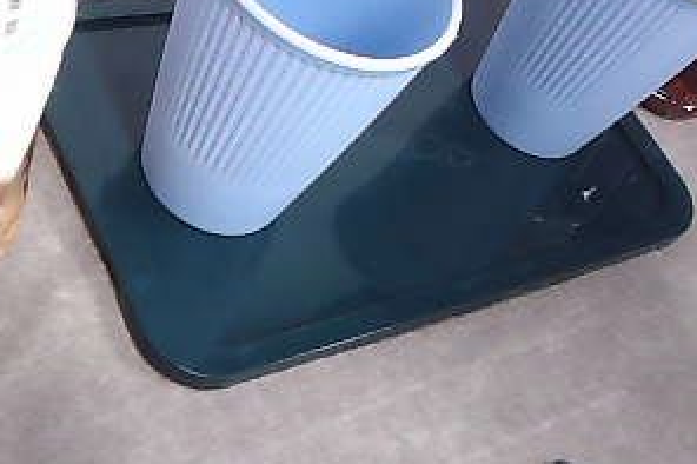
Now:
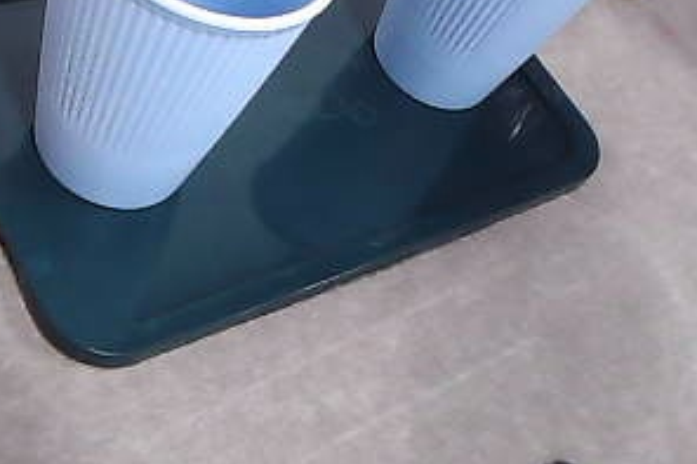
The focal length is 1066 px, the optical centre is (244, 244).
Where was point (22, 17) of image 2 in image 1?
[135, 42]
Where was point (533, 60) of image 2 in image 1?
[631, 114]
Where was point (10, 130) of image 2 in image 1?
[118, 150]
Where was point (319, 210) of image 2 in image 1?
[411, 249]
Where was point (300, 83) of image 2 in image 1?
[398, 123]
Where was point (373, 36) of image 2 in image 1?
[471, 80]
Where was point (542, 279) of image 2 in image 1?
[630, 333]
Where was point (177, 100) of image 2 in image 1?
[290, 132]
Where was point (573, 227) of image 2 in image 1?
[662, 283]
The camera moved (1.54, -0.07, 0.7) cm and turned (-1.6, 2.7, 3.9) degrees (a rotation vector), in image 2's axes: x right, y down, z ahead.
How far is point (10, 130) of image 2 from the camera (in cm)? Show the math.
Same point in image 1: (118, 150)
Lens distortion: small
Corrected for the turn = (118, 150) rotated by (1.6, -2.7, -3.9) degrees = (59, 130)
Parallax in x = 59 − 10 = 49 px
Pixels from centre = 59 − 244 = -185 px
Depth = (focal length × move right − pixels from centre × move ahead) / parallax = (1066 × 1.54 − (-185) × 0.7) / 49 = (1641.64 − (-129.5)) / 49 = 1771.14 / 49 = 36.1 cm
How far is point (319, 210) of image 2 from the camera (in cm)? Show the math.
Same point in image 1: (411, 249)
Lens distortion: small
Corrected for the turn = (411, 249) rotated by (1.6, -2.7, -3.9) degrees = (359, 210)
Parallax in x = 359 − 319 = 40 px
Pixels from centre = 359 − 244 = 115 px
Depth = (focal length × move right − pixels from centre × move ahead) / parallax = (1066 × 1.54 − 115 × 0.7) / 40 = (1641.64 − 80.5) / 40 = 1561.14 / 40 = 39.0 cm
